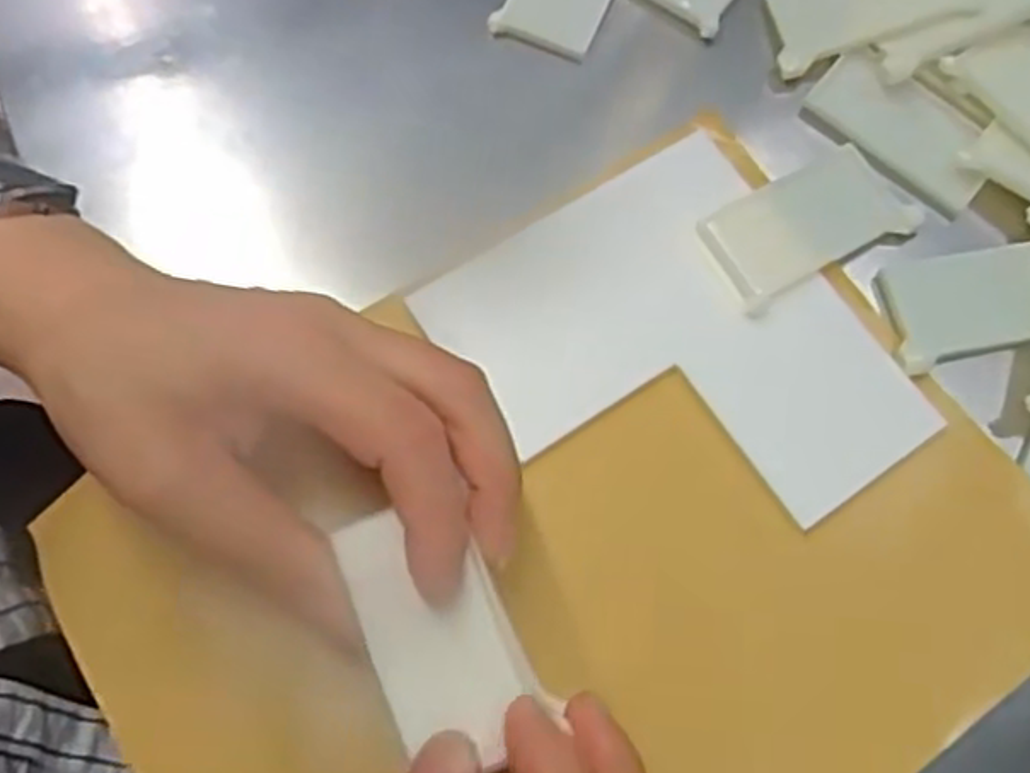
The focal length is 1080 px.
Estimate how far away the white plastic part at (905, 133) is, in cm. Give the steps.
Edges: (826, 71), (981, 188)
Actual size ~ 7.2 cm
Apparent size = sqrt((981 - 826)**2 + (188 - 71)**2) = 194 px
Depth = focal length * actual size / apparent size = 1080 * 7.2 / 194 = 40.1 cm
